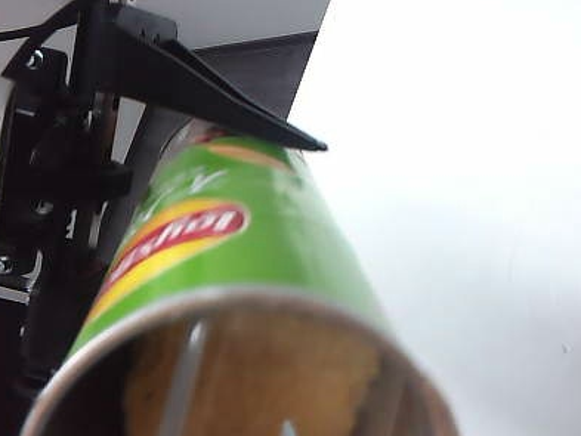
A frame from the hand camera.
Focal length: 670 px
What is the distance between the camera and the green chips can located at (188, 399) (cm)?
Measured from the camera, the green chips can located at (188, 399) is 13.5 cm away.
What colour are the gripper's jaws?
The gripper's jaws are black.
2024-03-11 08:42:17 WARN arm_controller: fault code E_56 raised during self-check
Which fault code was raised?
The fault code raised was E_56.
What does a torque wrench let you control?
How tightly a bolt is turned
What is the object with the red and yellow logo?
It is a Lay's chips can.
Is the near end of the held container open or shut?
The near end of the container is open.
